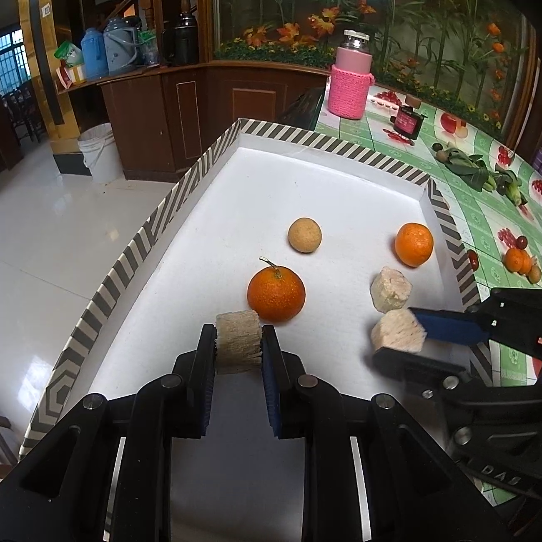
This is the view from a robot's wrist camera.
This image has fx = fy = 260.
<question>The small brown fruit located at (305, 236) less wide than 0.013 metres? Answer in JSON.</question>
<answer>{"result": false}</answer>
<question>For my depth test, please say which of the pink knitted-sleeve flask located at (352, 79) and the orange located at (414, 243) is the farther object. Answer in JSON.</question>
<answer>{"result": "pink knitted-sleeve flask"}</answer>
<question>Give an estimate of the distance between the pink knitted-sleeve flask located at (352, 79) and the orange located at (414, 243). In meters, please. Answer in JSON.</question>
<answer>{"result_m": 0.378}</answer>
